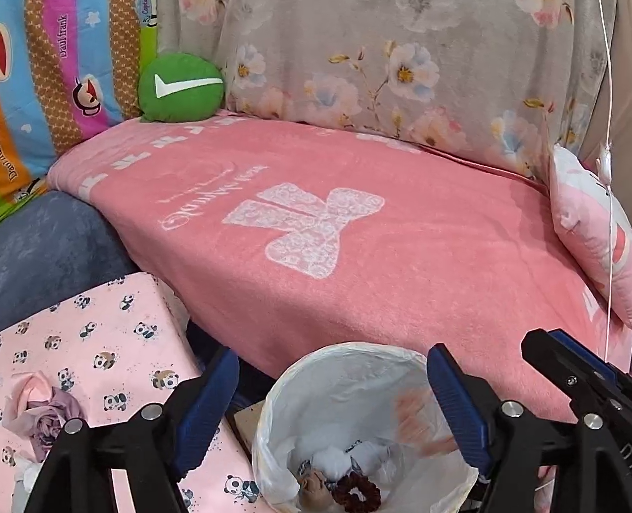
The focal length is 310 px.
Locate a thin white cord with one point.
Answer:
[610, 100]

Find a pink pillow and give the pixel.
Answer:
[600,241]

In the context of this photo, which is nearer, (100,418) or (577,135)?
(100,418)

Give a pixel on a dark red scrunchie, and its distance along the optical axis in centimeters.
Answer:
(358, 491), 38.8 centimeters

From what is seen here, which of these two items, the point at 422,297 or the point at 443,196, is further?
the point at 443,196

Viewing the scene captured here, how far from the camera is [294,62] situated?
2.778 ft

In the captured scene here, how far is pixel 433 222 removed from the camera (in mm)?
539

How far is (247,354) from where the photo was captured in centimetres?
52.0

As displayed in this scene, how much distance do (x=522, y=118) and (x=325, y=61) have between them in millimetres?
601

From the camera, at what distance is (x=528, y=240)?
1.662ft

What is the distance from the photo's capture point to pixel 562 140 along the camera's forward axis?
0.587 metres

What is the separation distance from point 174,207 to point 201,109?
693 mm

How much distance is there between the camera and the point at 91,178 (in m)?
0.632

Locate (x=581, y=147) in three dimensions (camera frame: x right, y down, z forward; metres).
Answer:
(0.716, -0.311, 0.557)

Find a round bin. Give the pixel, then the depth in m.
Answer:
(352, 390), 0.408 m

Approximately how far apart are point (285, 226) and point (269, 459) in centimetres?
34.7

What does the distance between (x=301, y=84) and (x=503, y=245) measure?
78.7 cm

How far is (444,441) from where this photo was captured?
0.993 feet

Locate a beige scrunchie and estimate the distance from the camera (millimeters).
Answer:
[315, 486], 388 millimeters

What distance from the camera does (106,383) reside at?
293 mm

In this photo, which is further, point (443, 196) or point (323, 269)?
point (443, 196)

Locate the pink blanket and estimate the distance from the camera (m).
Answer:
(377, 266), 0.440 m

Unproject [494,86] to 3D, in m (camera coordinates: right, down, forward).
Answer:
(0.465, -0.461, 0.620)
